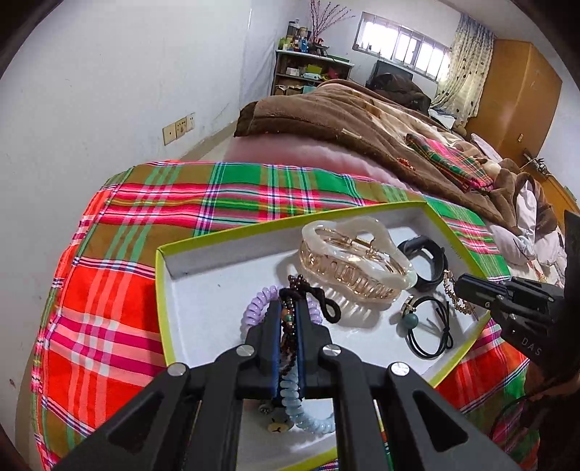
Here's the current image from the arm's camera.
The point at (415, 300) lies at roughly 6.7 in from the camera.
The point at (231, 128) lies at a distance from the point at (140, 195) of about 58.2 in.
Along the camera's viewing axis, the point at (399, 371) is 2.5 in out.
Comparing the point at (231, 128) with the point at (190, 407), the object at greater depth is the point at (231, 128).
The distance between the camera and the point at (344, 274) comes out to 6.1 in.
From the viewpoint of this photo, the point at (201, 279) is 6.2 in away.
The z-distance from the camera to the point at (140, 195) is 8.0 in.
